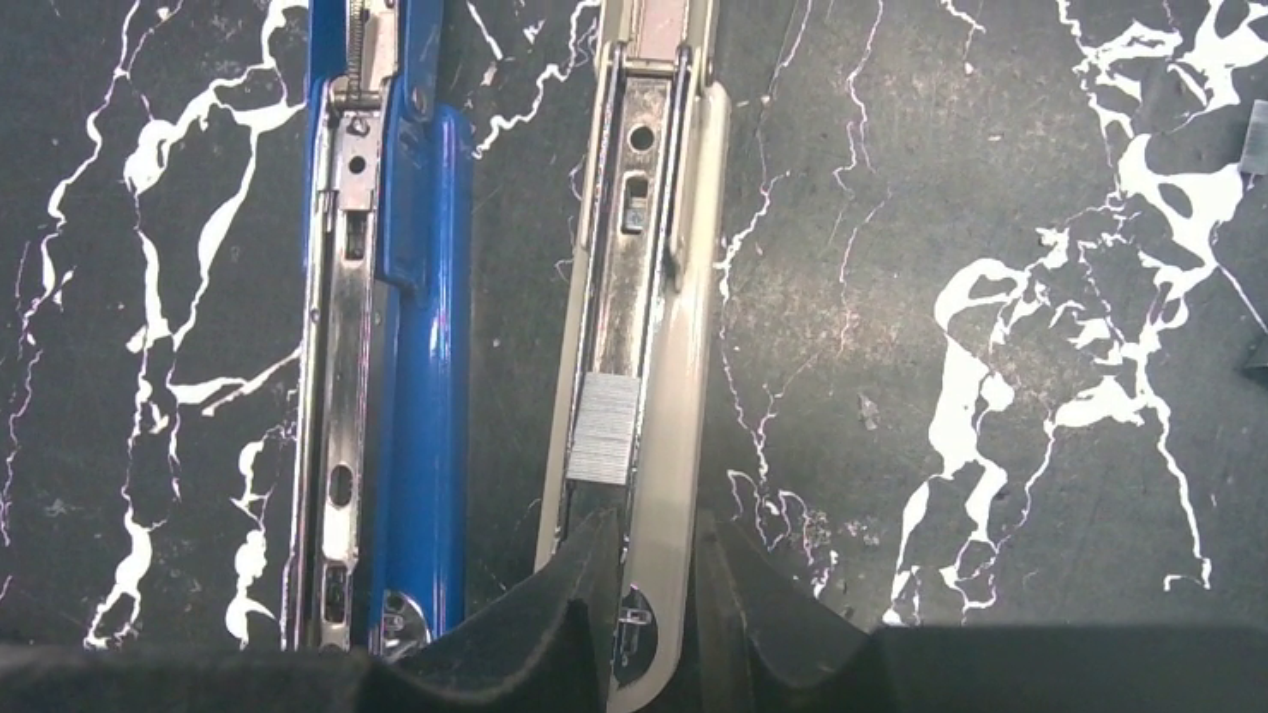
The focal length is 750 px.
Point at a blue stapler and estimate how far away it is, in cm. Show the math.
Pixel: (374, 566)
Edge pixels: (303, 328), (466, 330)
Apparent span = sqrt((466 - 303)^2 + (330 - 328)^2) = 163 px
Actual span: about 3.7 cm
Depth = focal length * actual span / apparent span = 750 * 3.7 / 163 = 17.0 cm
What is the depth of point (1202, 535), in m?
0.168
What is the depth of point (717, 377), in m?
0.181
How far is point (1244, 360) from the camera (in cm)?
16.7
